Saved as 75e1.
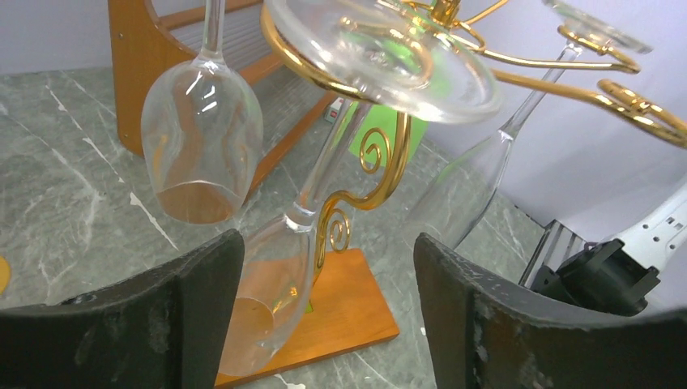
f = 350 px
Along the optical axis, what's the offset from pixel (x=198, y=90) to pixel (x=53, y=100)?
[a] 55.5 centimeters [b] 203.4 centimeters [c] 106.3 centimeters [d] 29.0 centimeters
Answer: [d]
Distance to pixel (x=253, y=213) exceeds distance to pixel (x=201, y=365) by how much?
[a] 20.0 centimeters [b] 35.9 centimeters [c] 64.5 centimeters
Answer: [b]
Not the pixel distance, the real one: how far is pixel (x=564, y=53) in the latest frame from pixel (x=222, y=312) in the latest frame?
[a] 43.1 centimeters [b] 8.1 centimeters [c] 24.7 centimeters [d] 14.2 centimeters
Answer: [c]
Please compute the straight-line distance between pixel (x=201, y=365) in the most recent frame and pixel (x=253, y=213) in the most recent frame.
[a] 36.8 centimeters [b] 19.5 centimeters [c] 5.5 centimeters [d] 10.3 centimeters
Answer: [a]
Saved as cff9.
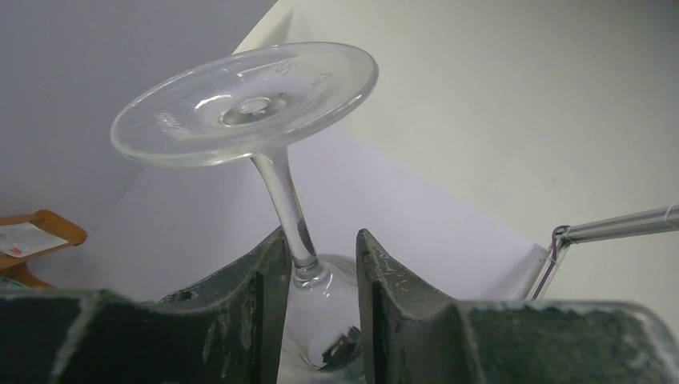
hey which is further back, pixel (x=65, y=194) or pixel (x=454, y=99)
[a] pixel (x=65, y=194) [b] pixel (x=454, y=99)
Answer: [b]
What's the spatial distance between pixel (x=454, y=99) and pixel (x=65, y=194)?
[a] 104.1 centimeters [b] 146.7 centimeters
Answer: [a]
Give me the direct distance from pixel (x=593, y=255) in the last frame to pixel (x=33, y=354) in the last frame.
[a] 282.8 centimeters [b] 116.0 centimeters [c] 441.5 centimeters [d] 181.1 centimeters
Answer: [b]
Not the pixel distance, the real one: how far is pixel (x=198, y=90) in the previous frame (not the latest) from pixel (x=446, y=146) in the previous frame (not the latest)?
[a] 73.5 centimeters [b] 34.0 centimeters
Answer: [a]
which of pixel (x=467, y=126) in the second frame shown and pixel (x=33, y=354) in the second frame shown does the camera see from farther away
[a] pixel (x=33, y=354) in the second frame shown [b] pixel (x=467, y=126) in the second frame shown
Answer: [b]
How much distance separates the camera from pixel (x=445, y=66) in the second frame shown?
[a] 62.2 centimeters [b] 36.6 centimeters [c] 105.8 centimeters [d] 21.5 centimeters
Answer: [c]
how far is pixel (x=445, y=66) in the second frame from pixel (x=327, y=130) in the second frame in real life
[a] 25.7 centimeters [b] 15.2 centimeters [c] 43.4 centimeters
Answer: [c]
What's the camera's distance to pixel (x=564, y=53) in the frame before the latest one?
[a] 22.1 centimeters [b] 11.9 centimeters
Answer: [a]
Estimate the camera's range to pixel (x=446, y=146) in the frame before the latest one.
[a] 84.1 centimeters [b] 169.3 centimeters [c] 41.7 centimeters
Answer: [a]
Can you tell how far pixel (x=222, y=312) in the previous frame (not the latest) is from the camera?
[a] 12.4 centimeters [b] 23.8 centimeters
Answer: [a]
